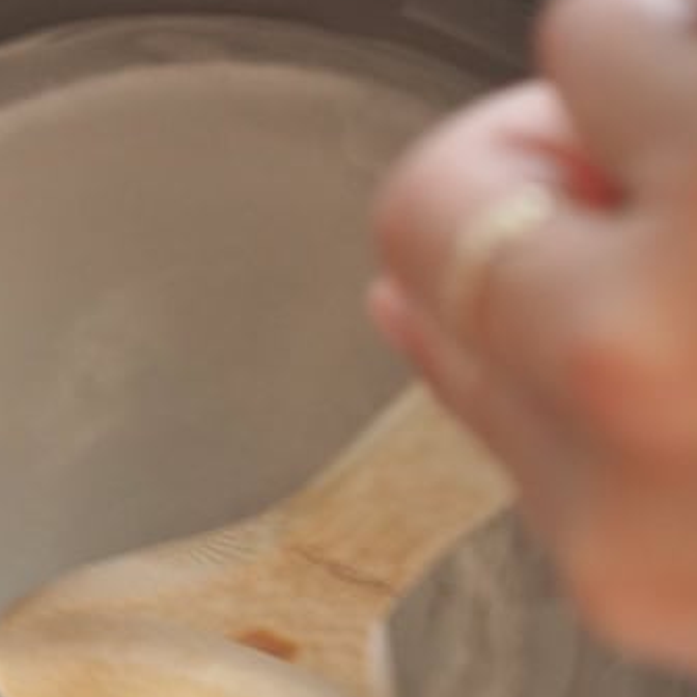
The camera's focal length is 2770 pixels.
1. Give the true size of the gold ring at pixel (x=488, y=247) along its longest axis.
Approx. 21 mm.
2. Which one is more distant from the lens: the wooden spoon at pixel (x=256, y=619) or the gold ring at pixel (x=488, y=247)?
The wooden spoon.
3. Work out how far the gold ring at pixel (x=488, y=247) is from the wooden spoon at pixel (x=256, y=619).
Approx. 171 mm.
